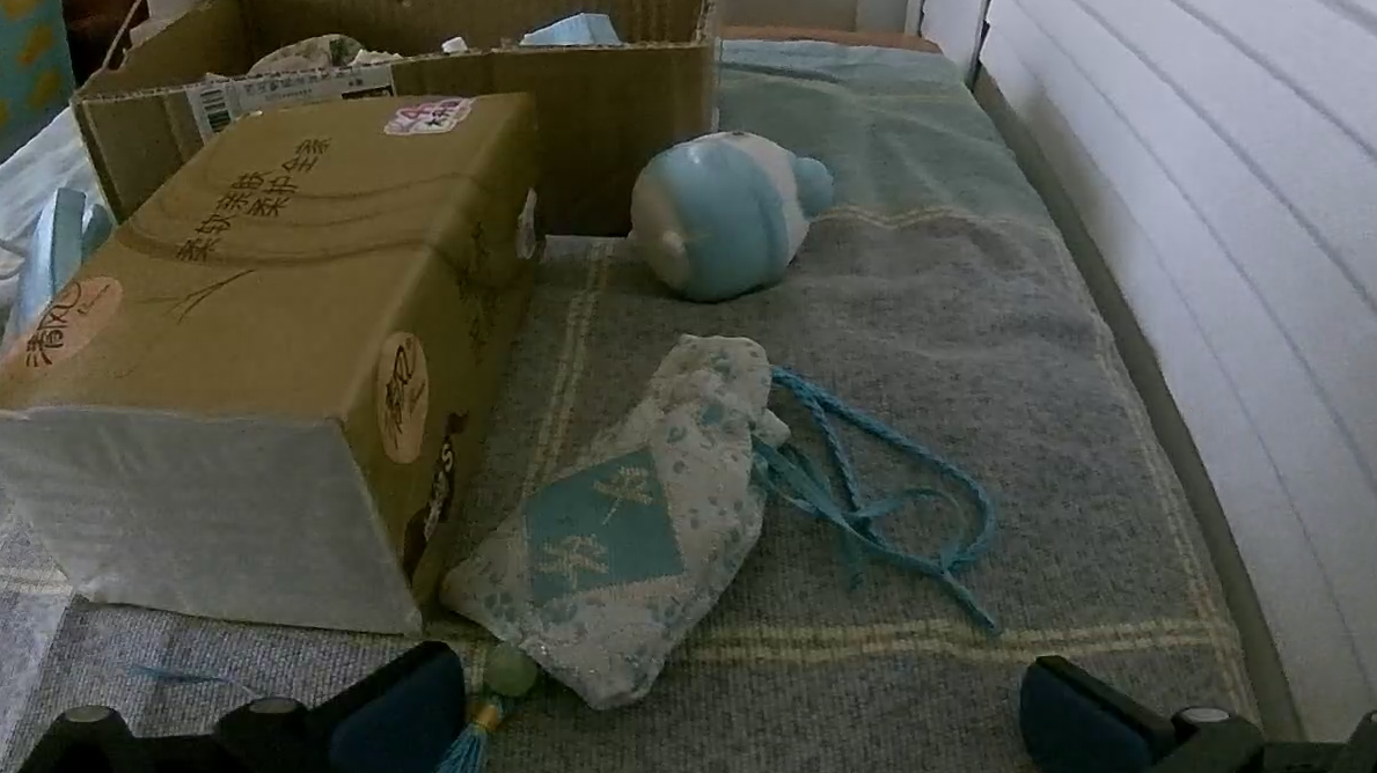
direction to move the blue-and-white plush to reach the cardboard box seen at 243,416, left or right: left
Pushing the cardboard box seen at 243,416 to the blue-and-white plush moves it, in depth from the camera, farther
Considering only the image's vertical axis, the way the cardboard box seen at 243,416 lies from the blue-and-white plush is down.
